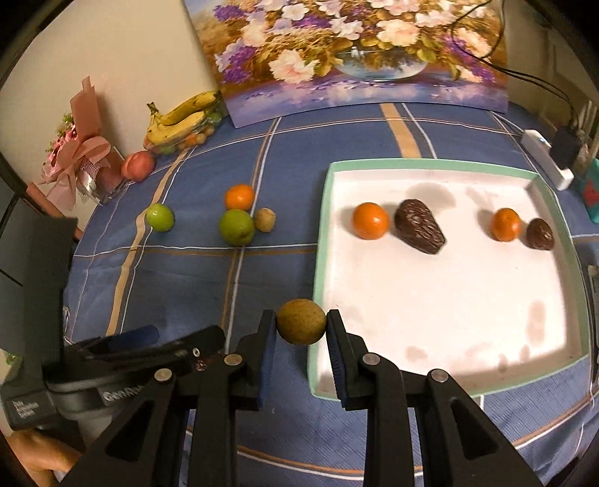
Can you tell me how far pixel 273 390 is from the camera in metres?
0.173

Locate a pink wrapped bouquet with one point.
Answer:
[80,160]

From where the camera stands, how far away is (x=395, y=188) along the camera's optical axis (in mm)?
234

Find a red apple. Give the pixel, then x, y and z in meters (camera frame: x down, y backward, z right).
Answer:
(138, 166), at (-0.213, -0.415, -0.378)

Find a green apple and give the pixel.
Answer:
[160,217]

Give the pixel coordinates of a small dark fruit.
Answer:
[540,233]

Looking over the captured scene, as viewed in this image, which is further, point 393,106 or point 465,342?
point 393,106

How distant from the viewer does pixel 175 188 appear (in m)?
0.363

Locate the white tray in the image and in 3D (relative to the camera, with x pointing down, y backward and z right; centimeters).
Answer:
[449, 299], at (3.7, -16.6, 13.2)

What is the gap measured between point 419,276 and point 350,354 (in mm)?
137

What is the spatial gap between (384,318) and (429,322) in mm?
40

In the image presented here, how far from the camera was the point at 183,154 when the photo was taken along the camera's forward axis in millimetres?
433

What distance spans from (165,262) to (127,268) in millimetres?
102

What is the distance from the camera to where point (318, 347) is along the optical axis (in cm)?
16.4

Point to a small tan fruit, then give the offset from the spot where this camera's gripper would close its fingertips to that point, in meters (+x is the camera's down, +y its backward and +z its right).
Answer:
(265, 220), offset (-0.076, -0.117, -0.037)

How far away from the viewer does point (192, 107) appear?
37.5 cm

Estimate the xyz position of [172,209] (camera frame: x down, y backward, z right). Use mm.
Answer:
(-78, -334, -208)

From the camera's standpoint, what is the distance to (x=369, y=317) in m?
0.181

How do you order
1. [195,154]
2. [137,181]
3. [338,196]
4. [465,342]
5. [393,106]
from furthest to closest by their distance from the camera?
[137,181] > [195,154] > [393,106] > [338,196] > [465,342]

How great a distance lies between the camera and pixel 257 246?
0.820 feet

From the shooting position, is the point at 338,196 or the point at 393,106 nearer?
the point at 338,196

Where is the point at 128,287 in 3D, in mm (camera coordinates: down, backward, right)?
(48, -284, -264)

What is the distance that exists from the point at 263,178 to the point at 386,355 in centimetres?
26.0
